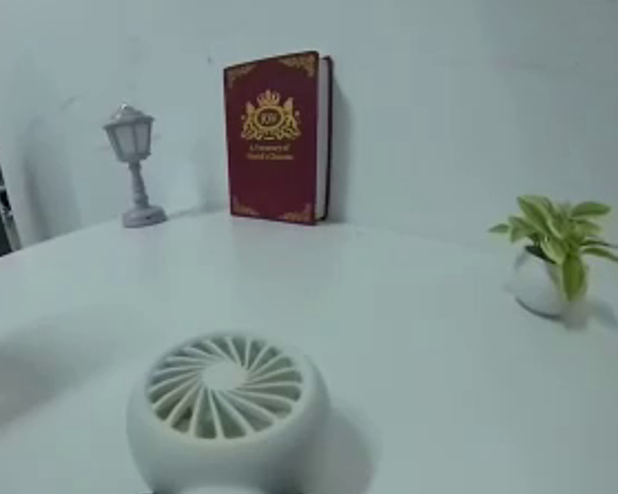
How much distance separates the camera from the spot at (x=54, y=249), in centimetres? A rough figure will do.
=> Around 40 centimetres.
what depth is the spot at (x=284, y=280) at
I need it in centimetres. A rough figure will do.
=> Around 29 centimetres.
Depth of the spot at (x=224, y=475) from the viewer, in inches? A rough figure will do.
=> Around 3 inches.
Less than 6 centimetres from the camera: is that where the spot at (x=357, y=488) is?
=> No.
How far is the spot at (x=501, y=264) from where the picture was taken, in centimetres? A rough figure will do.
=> Around 35 centimetres.
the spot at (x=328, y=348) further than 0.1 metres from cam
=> Yes.
